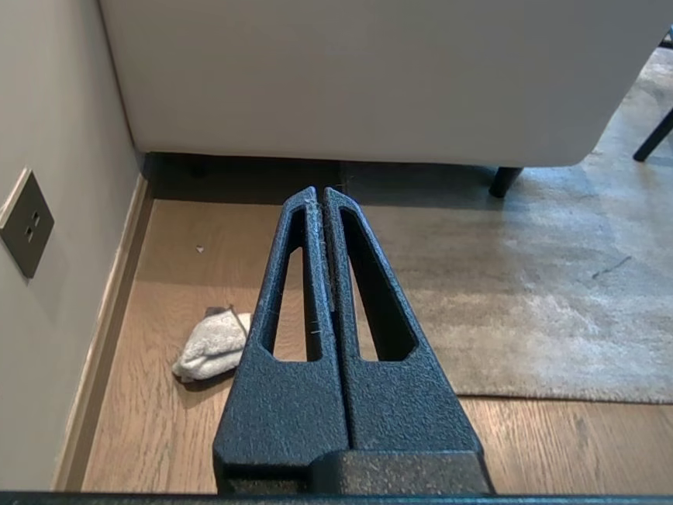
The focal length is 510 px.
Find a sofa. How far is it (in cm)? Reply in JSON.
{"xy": [361, 46], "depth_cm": 76.4}
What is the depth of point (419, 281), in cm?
93.7
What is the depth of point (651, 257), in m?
0.996
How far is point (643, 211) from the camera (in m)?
1.079
